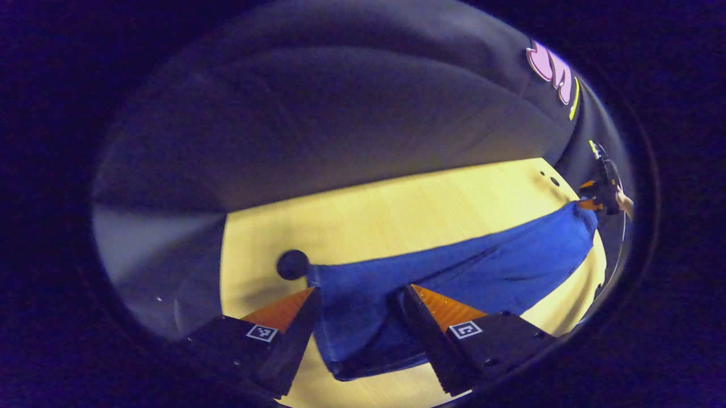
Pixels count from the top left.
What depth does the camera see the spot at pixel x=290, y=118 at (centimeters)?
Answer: around 13.6 centimeters
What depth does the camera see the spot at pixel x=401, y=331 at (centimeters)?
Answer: around 17.3 centimeters
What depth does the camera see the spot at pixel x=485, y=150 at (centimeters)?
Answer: around 29.2 centimeters
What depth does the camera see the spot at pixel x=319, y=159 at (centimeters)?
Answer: around 21.0 centimeters
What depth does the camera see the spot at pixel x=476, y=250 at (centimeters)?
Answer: around 24.8 centimeters
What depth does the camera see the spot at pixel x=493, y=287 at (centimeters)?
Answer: around 20.7 centimeters
